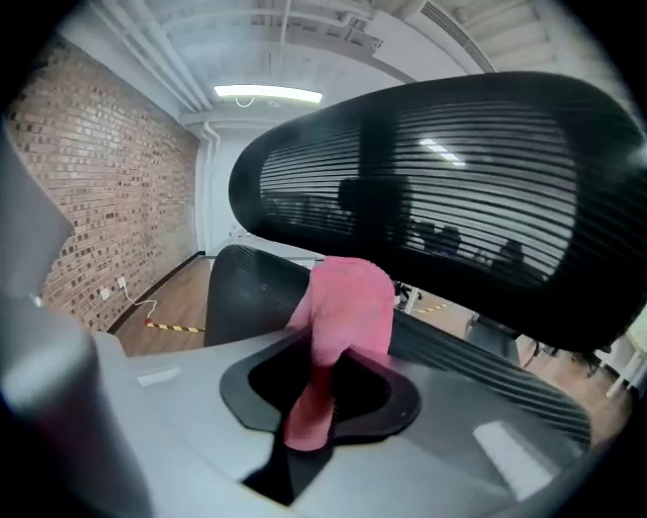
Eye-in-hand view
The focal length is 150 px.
[request] For this image, determine the depth of the crumpled pink cloth at <344, 305>. Give it in centimetres. Number only.
[reply] 8.8
[request] which is nearer, the surface at <276, 336> or the surface at <205, 151>
[reply] surface at <276, 336>
[request] Depth estimate for the surface at <331, 311>, please. Give it in centimetres. Number only.
[reply] 8.8
[request] The surface at <327, 358> is how far from the camera? Give it in centimetres. Number only.
[reply] 8.2
[request] Report the depth value at the surface at <309, 316>. Give it in centimetres. Number only.
[reply] 9.5
